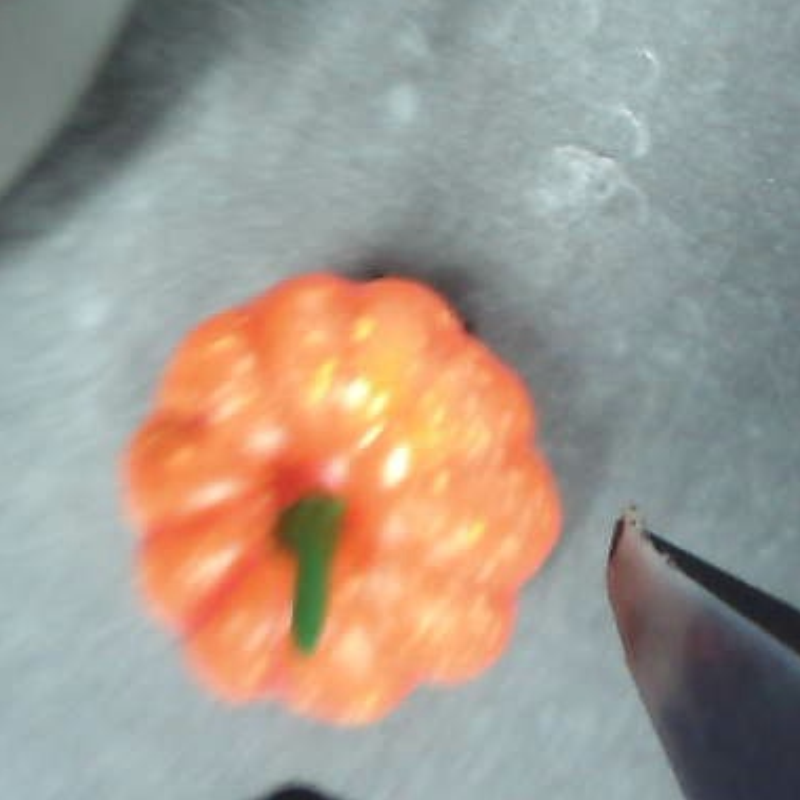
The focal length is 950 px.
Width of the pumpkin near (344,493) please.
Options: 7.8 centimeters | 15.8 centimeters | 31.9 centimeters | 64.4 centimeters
7.8 centimeters
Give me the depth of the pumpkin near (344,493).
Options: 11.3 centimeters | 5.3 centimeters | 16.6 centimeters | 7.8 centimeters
16.6 centimeters
